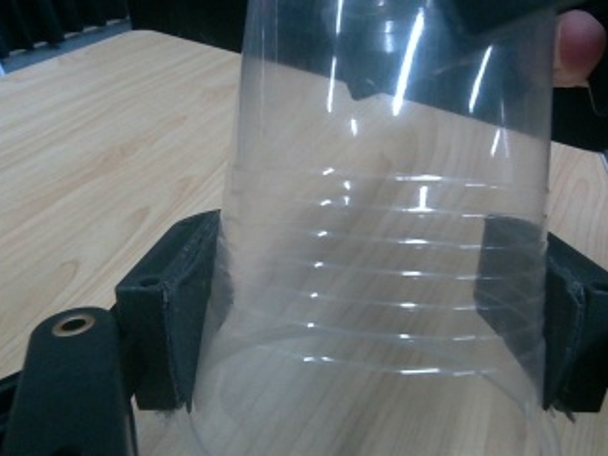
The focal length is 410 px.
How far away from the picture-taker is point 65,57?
16.46 inches

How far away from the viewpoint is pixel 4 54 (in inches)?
73.86

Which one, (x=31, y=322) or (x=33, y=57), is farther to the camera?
(x=33, y=57)

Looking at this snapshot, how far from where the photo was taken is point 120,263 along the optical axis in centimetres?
22.0

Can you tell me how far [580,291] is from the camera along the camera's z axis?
6.9cm

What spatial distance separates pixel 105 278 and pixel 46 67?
29.7 cm

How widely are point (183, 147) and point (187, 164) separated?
0.02m

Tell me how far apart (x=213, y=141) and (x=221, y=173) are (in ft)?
0.14

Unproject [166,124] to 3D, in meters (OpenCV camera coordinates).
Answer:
(-0.107, -0.081, 0.325)

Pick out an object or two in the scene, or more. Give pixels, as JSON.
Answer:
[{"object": "clear cup", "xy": [388, 190]}]

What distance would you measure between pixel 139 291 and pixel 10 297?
177 mm

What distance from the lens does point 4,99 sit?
13.78 inches

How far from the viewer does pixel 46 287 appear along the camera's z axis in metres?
0.21

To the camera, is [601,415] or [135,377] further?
[601,415]

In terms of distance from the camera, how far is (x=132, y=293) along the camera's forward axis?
0.234 ft

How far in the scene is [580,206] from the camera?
0.26 m

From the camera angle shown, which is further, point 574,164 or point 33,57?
point 33,57

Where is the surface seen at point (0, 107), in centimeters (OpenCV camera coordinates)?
(-24.7, -9.8, 34.1)
